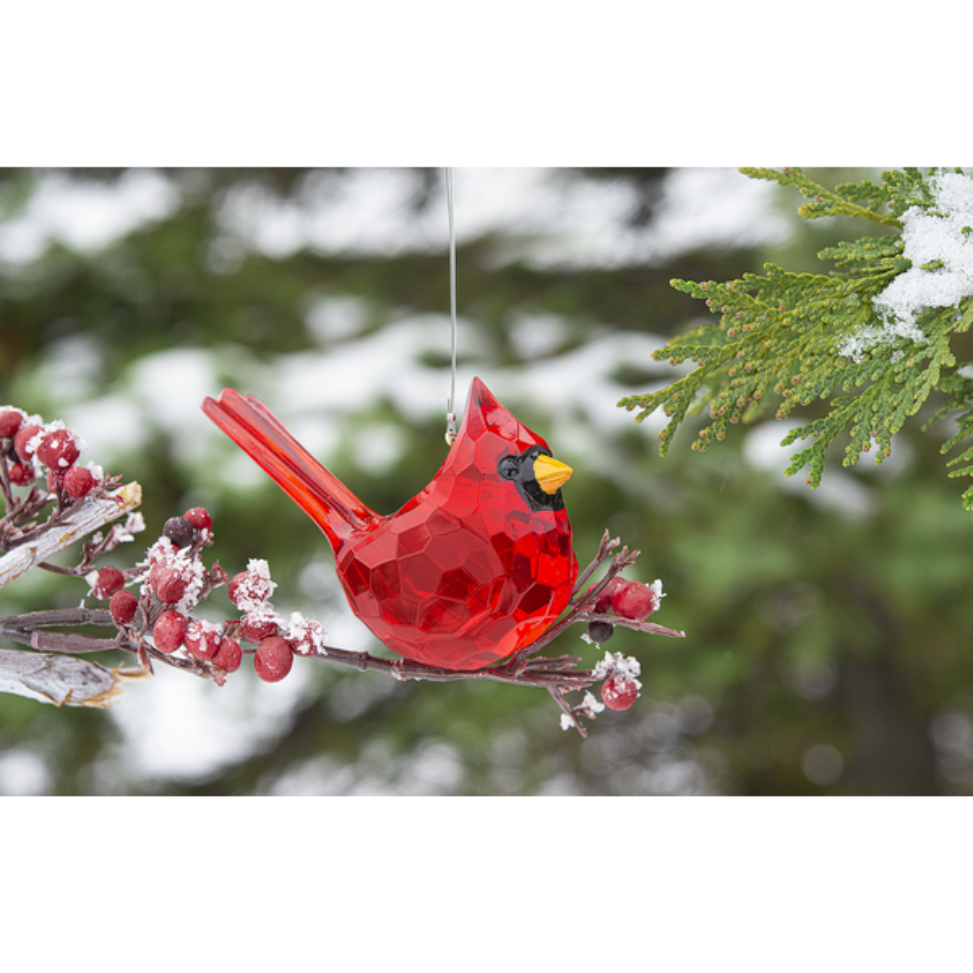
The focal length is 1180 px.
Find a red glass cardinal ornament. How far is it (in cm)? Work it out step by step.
Pixel: (440, 537)
Endpoints: (203, 407), (570, 595)
Size in pixels = sqrt((570 - 203)**2 + (595 - 407)**2) = 412 px
Actual size ~ 10.9 cm
Distance from the camera = focal length * actual size / size in pixels = 1180 * 10.9 / 412 = 31.2 cm
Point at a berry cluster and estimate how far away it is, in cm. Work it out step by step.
Pixel: (185, 594)
Endpoints: (102, 568), (323, 654)
Size in pixels = sqrt((323 - 102)**2 + (654 - 568)**2) = 237 px
Actual size ~ 6.2 cm
Distance from the camera = focal length * actual size / size in pixels = 1180 * 6.2 / 237 = 30.9 cm
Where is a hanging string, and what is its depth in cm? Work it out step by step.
Pixel: (453, 312)
Endpoints: (450, 169), (450, 445)
Size in pixels = 445 - 169 = 276 px
Actual size ~ 8.4 cm
Distance from the camera = focal length * actual size / size in pixels = 1180 * 8.4 / 276 = 35.9 cm
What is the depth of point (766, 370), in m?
0.33
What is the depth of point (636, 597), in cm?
31.4
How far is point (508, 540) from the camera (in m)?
0.31
